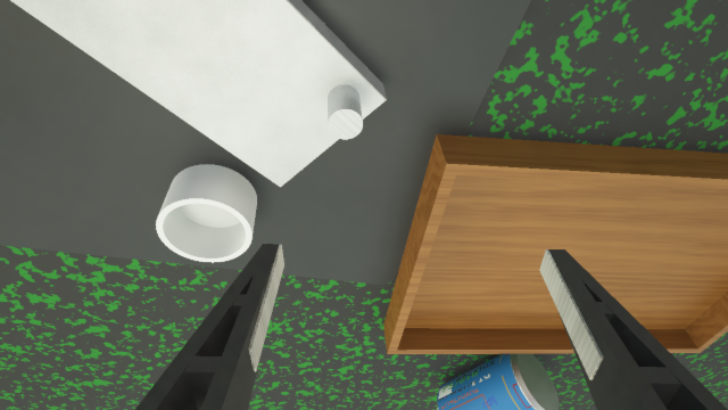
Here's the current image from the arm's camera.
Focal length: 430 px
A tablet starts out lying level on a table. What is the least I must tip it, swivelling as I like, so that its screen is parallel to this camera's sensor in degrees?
43

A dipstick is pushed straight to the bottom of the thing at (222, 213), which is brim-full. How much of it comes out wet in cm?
2.9

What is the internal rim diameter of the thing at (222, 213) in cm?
5.0

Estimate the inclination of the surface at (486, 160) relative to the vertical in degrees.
1

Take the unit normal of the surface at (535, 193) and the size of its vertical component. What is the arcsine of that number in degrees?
90

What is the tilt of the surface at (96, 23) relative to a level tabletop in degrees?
0

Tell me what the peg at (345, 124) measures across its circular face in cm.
1.7

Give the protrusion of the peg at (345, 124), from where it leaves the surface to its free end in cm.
2.5

